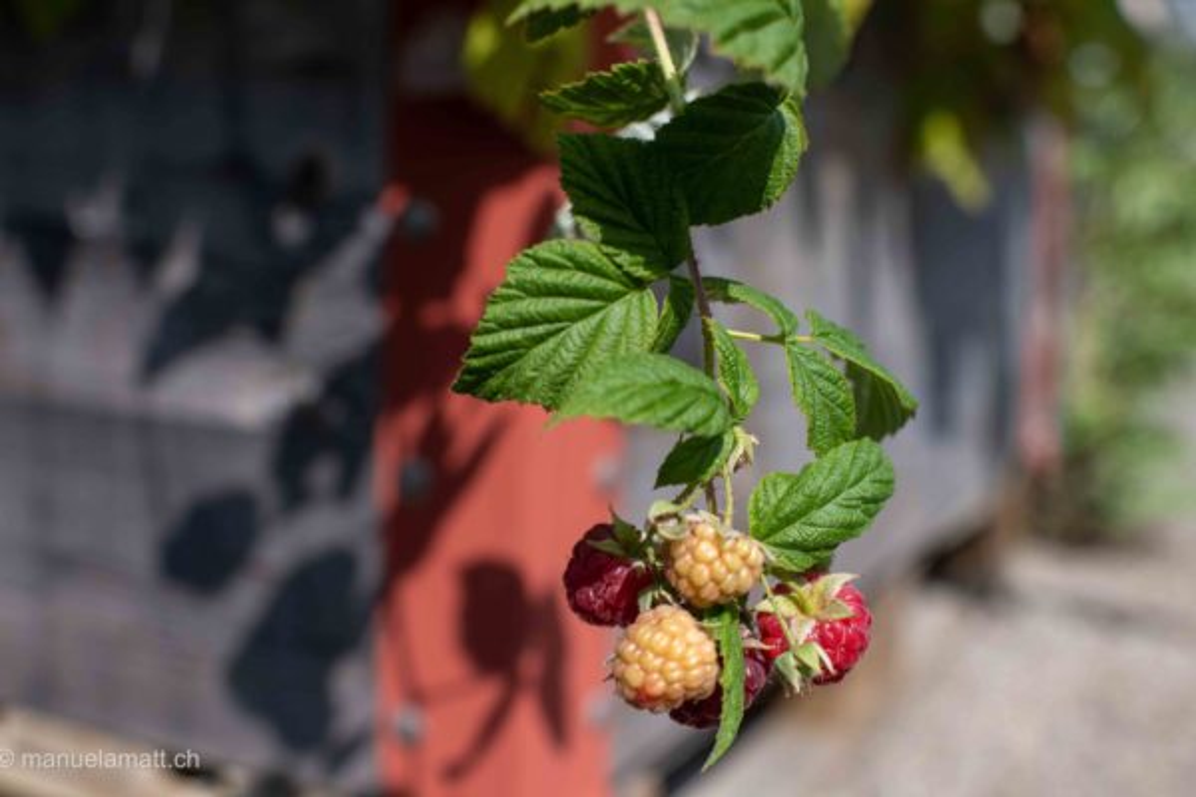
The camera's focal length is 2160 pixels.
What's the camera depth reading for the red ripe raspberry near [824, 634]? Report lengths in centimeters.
About 39.5cm.
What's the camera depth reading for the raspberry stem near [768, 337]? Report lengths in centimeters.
About 39.4cm.
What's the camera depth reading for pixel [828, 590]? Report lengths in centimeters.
About 39.5cm.
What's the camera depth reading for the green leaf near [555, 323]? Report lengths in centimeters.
About 38.4cm.
